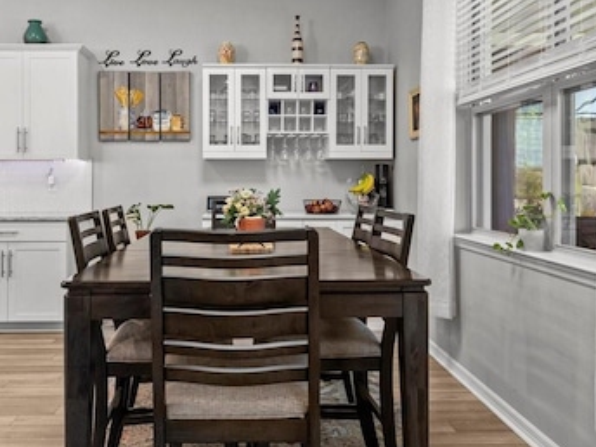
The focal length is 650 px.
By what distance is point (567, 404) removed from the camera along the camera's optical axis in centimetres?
267

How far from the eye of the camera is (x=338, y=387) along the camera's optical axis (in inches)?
144

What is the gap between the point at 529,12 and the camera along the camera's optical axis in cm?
294

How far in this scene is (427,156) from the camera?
3990 mm

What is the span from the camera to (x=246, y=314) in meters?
1.65

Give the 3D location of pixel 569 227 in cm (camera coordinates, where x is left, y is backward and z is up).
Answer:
(-116, -292, -1)

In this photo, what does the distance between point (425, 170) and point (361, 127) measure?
1394 mm

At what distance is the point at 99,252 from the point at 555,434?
195cm

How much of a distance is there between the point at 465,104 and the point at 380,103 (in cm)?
159

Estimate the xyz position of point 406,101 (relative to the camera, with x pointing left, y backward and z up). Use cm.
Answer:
(-82, -504, 94)

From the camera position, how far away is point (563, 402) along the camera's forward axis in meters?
2.70

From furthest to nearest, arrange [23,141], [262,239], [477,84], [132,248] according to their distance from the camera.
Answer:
[23,141] > [477,84] > [132,248] > [262,239]

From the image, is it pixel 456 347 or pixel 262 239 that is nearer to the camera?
pixel 262 239

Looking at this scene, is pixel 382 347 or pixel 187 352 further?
pixel 382 347

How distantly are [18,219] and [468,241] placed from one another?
3.25m

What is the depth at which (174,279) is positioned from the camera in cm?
163

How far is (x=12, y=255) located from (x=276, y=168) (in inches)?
87.3

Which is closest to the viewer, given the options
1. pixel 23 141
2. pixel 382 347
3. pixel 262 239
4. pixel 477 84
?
pixel 262 239

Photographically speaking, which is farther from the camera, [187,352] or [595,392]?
[595,392]

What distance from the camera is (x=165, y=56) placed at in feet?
17.7

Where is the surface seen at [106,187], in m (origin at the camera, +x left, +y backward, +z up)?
(1.64, -5.45, 0.30)

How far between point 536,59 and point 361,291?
161 cm

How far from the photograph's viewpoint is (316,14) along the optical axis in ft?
18.1
